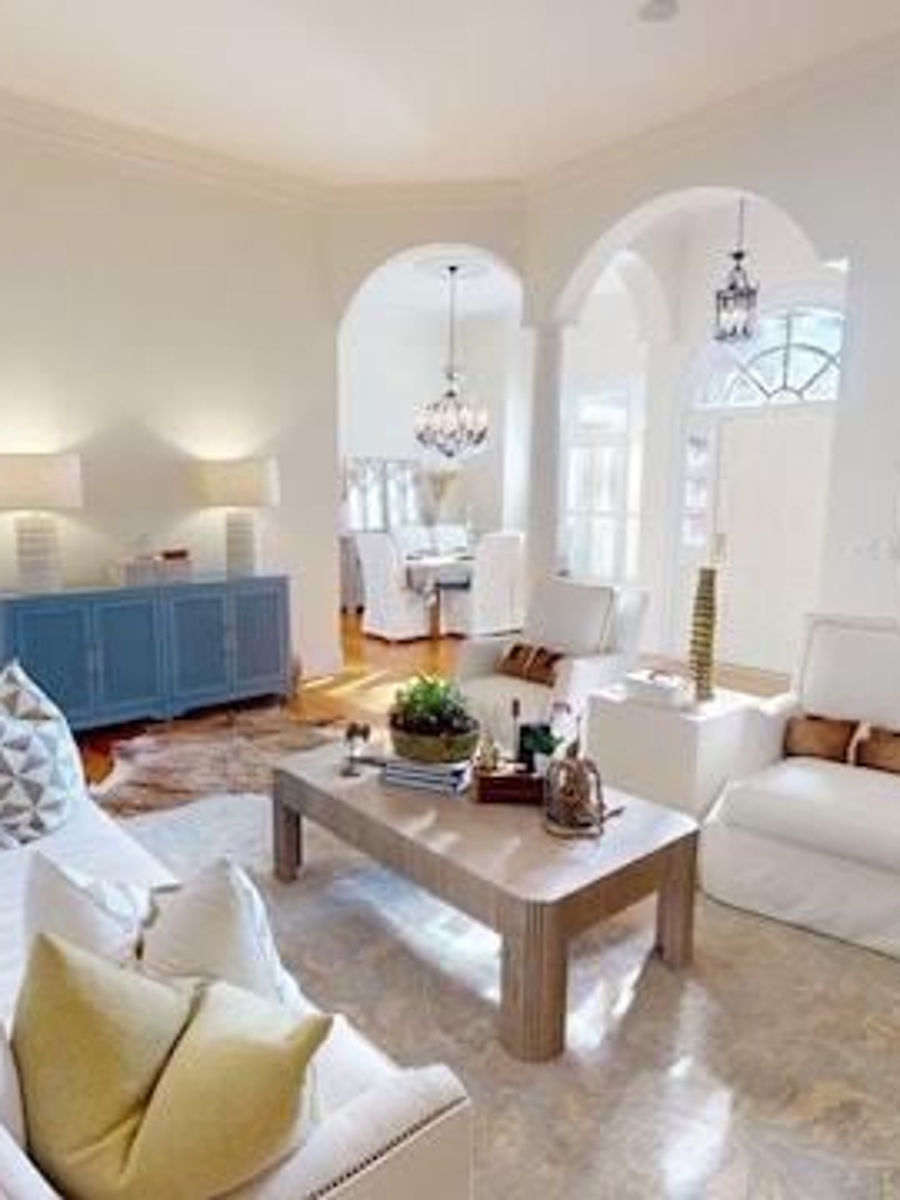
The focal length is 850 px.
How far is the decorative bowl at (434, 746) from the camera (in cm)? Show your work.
Edges: (390, 742), (477, 745)
True span ≈ 27.2 cm
Apparent span = √((477 − 390)² + (745 − 742)²) = 87 px
Depth = focal length × true span / apparent span = 850 × 27.2 / 87 = 265.7 cm
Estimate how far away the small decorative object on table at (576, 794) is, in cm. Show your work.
Edges: (574, 740), (574, 836)
True span ≈ 26.7 cm
Apparent span = 836 − 740 = 96 px
Depth = focal length × true span / apparent span = 850 × 26.7 / 96 = 236.4 cm
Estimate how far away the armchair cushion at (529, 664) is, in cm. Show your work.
Edges: (501, 657), (557, 672)
True span ≈ 27.8 cm
Apparent span = √((557 − 501)² + (672 − 657)²) = 58 px
Depth = focal length × true span / apparent span = 850 × 27.8 / 58 = 407.4 cm
